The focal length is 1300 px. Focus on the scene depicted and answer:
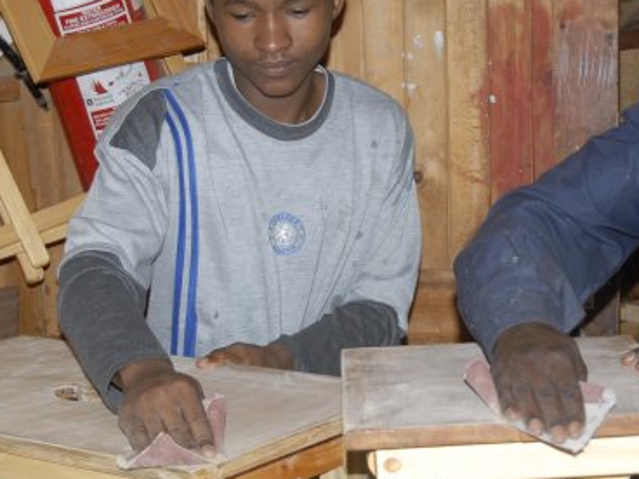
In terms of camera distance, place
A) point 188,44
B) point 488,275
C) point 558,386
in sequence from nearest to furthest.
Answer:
1. point 558,386
2. point 488,275
3. point 188,44

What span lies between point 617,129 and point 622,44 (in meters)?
2.71

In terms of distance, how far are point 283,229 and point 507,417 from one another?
974 millimetres

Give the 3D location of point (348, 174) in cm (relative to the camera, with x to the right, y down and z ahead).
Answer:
(6, -13, 255)

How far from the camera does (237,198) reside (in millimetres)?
2476

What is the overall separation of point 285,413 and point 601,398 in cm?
55

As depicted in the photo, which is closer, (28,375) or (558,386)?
(558,386)

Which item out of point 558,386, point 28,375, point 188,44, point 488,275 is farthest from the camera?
point 188,44

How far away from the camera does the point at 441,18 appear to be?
3.52 meters

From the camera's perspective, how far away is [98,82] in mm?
3337

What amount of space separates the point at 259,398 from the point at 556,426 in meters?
0.63

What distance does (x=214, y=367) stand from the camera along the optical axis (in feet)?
7.40

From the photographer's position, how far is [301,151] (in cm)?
252

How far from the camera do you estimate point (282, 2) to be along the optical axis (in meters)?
2.42

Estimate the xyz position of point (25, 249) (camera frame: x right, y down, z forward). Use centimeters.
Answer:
(-75, 3, 338)

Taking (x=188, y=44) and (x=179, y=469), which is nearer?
(x=179, y=469)

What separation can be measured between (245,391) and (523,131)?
1.66m

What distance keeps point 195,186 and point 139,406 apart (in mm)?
691

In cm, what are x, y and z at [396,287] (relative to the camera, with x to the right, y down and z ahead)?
(15, 9, 257)

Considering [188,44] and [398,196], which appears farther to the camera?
[188,44]

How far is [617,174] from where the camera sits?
2.14 m

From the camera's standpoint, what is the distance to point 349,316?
8.13 feet

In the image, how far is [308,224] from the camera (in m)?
2.51
